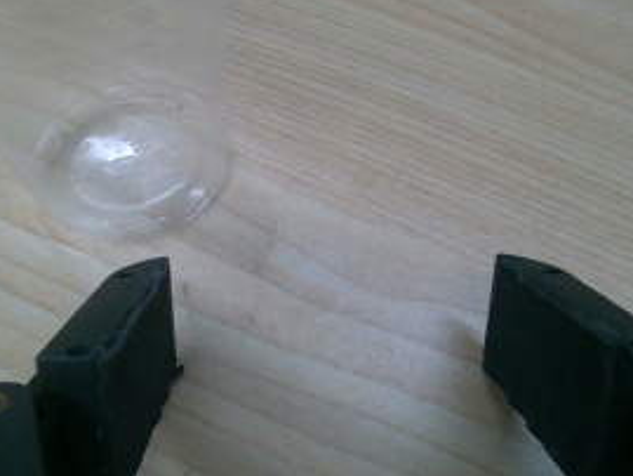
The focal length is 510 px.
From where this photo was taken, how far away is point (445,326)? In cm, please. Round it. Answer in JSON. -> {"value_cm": 11}
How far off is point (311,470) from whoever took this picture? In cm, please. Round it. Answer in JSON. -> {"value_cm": 9}
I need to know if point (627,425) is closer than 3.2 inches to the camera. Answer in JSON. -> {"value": true}
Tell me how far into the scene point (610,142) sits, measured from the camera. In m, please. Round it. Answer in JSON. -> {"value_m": 0.14}
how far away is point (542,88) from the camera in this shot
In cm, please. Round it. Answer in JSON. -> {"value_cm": 15}
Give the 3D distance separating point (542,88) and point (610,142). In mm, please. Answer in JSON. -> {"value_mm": 24}
